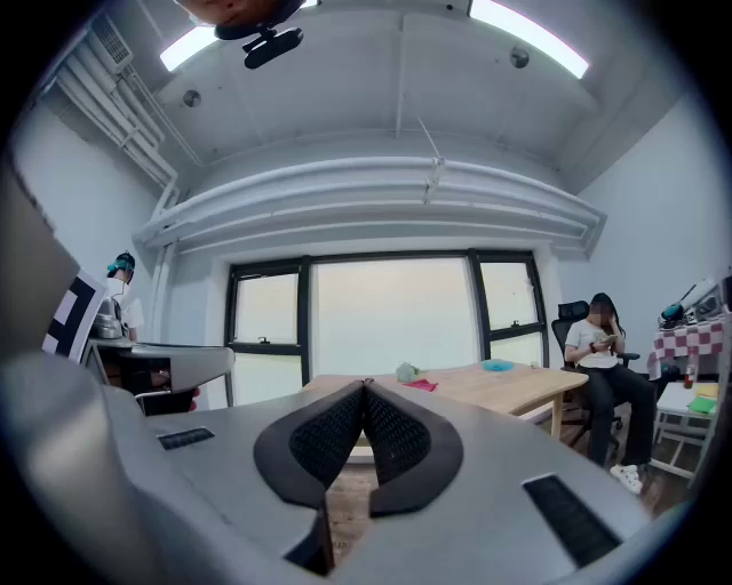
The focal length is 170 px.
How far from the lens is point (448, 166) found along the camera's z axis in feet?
2.890

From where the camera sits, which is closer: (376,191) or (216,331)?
(376,191)

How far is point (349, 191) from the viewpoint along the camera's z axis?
3.532 ft

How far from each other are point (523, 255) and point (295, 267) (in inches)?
99.12

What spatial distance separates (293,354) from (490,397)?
1428 millimetres

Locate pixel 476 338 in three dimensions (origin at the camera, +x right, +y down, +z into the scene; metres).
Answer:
(1.058, 0.453, 1.457)

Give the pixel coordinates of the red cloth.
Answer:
[418, 386]

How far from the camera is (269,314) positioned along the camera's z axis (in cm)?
154.7

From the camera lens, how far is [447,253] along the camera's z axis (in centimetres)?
160.4

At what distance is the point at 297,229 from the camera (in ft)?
4.476

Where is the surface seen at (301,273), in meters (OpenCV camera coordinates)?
(-0.603, -0.168, 1.551)

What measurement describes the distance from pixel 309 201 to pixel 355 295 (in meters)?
0.879

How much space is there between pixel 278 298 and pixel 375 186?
130.9cm

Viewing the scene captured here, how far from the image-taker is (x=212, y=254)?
1.358 meters

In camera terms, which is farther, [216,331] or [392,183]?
[216,331]

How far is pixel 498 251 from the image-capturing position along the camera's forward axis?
5.185 feet

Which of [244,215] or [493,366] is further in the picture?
[244,215]

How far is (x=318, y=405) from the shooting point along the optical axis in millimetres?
76
